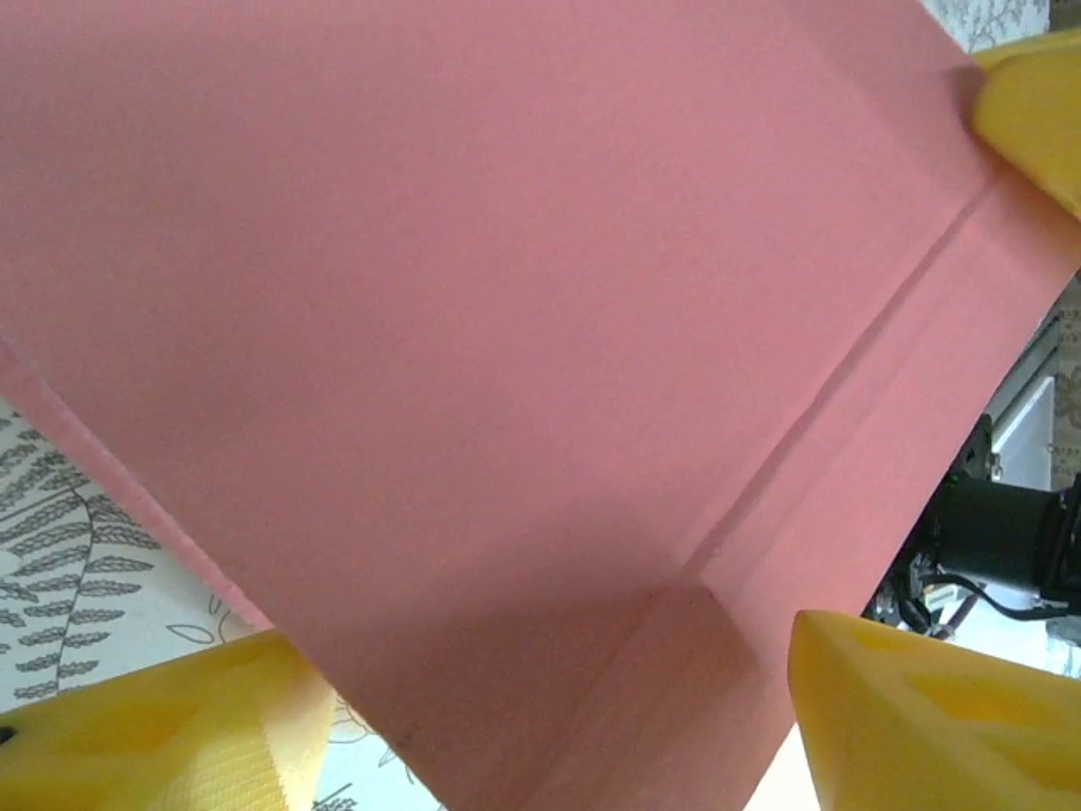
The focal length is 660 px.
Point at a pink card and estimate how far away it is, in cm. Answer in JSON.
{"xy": [553, 345], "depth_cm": 10.4}
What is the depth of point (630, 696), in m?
0.094
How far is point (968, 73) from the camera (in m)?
0.156
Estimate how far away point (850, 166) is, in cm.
13.7
